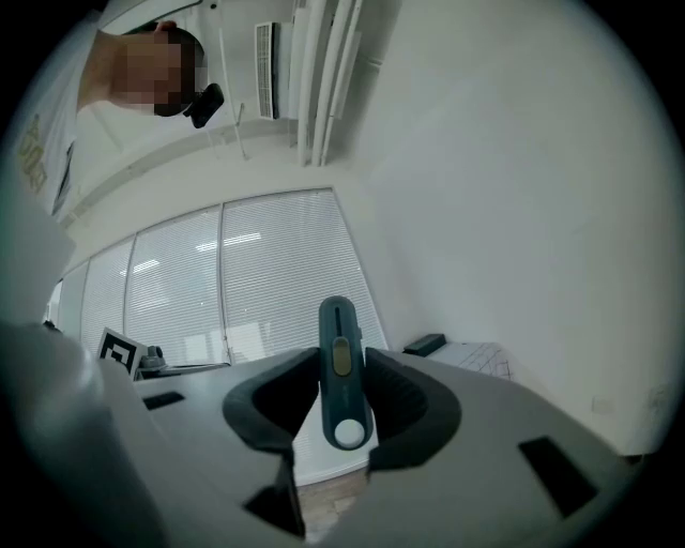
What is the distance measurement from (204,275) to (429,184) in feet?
5.11

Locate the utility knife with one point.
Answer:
(340, 399)

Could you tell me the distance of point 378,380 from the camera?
0.295 ft

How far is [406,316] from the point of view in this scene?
3.765ft

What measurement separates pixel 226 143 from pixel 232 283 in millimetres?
1814

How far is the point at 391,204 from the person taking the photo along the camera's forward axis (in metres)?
1.13

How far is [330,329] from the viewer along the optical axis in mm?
115

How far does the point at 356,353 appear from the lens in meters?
0.11

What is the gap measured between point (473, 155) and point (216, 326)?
1.67 m

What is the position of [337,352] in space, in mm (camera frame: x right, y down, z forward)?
(-4, 55, 105)

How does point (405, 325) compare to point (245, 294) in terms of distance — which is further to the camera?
point (405, 325)

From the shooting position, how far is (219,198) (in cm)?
116.2

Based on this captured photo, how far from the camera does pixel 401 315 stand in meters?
1.14

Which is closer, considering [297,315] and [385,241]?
[297,315]

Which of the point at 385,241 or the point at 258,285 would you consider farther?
the point at 385,241

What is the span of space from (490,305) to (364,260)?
861 millimetres

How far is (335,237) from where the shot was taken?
1.28 metres

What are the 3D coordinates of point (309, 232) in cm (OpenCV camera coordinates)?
(-26.2, -31.1, 123.9)
